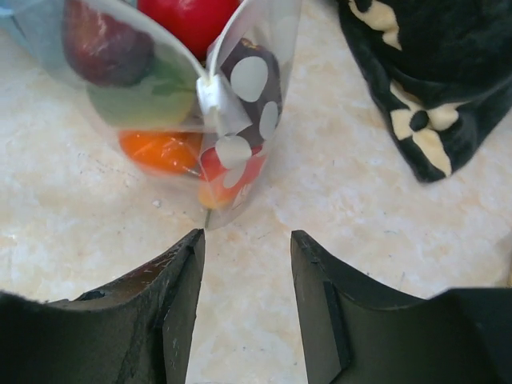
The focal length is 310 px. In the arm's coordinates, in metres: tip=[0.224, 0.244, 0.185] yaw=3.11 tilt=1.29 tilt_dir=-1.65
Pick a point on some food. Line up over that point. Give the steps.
Food: at (109, 54)
Going straight down, the gripper lands at: (217, 285)
Offset right in the picture: about -0.075 m
Offset up in the picture: about 0.088 m
Picture right, in the arm's axes = (cos(yaw), sin(yaw)) = (cos(3.11), sin(3.11)) = (-1.000, 0.032)
Picture up, in the arm's axes = (-sin(yaw), cos(yaw)) = (-0.032, -1.000)
Move = offset right * picture right + offset up * picture up = -0.075 * (-1.000, 0.032) + 0.088 * (-0.032, -1.000) = (0.072, -0.090) m
New position = tip + move = (0.224, 0.244) + (0.072, -0.090) = (0.296, 0.154) m
Length of the move = sqrt(0.072^2 + (-0.090)^2) = 0.115 m
Lined up to begin with (within 0.02 m)? 0.115 >= 0.02, so no
